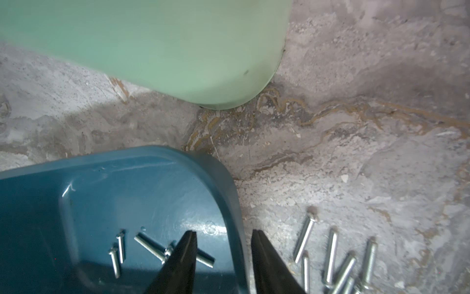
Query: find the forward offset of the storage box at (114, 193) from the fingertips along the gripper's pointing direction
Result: around 7.7 cm
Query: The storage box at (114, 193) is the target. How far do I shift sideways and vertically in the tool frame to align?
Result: 12.5 cm to the left / 3.8 cm down
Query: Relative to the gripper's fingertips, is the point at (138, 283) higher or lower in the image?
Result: lower
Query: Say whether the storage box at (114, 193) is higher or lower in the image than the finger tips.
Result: higher
